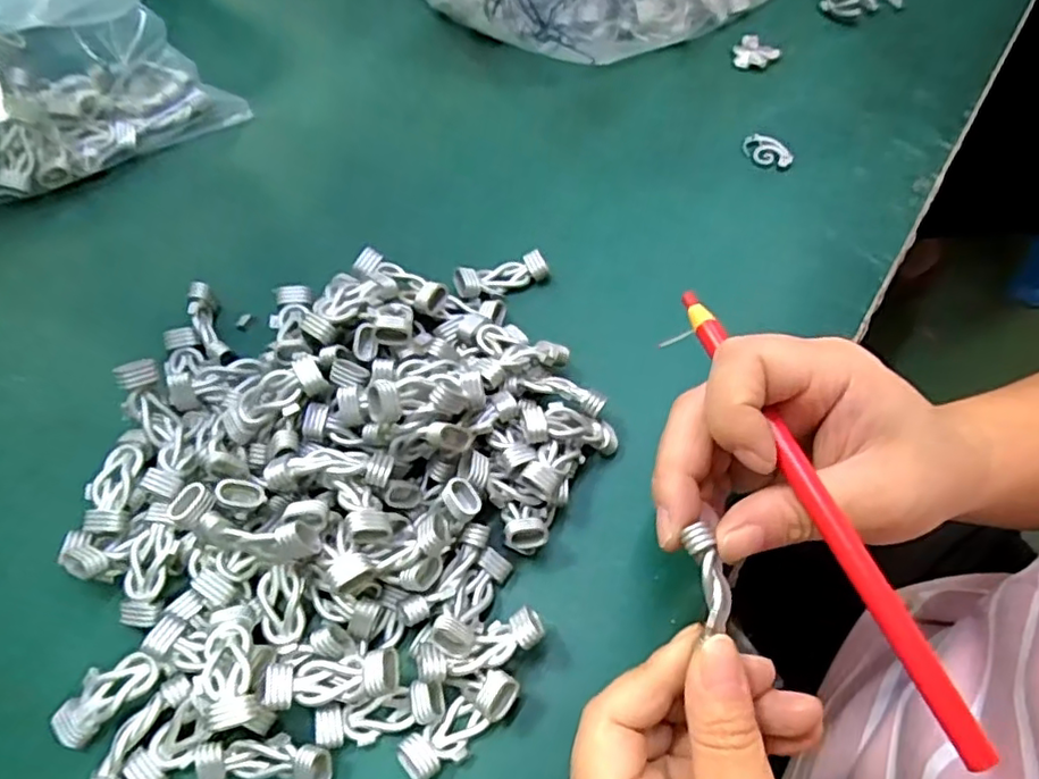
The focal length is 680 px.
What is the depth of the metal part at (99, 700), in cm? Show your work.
Opposite edges: (55, 738), (152, 656)
Real span parallel to the image plane ≈ 4.5 cm
Span in the image = √((152 − 55)² + (738 − 656)²) = 127 px
Depth = focal length × real span / span in the image = 680 × 4.5 / 127 = 24.1 cm
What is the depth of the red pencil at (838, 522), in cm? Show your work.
Opposite edges: (687, 292), (986, 770)
Real span parallel to the image plane ≈ 17.7 cm
Span in the image = √((986 − 687)² + (770 − 292)²) = 564 px
Depth = focal length × real span / span in the image = 680 × 17.7 / 564 = 21.3 cm
